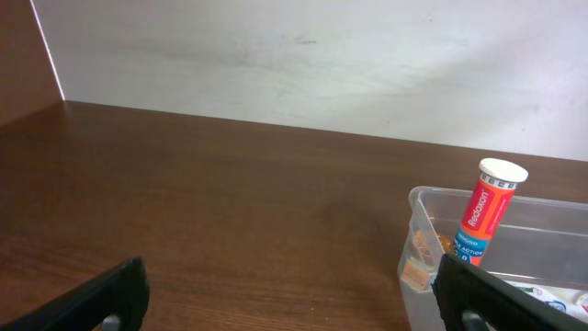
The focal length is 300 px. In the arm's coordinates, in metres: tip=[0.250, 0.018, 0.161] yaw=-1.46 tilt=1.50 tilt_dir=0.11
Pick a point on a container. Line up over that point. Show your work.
Container: pixel (537, 248)
Going straight down, the gripper lands: below the picture
Error right in the picture ≈ 0.266 m
Error up in the picture ≈ 0.159 m
Picture right, in the arm's axes = (cos(yaw), sin(yaw)) = (cos(-1.46), sin(-1.46)) = (0.111, -0.994)
Picture up, in the arm's axes = (-sin(yaw), cos(yaw)) = (0.994, 0.111)
Move = error right · picture right + error up · picture up = 0.266 · (0.111, -0.994) + 0.159 · (0.994, 0.111) = (0.188, -0.247) m
Goal = tip + move = (0.250, 0.018) + (0.188, -0.247) = (0.438, -0.229) m
Distance to move = √(0.188² + (-0.247)²) = 0.310 m
Lined up to begin with (within 0.02 m)? 0.310 ≥ 0.02, so no
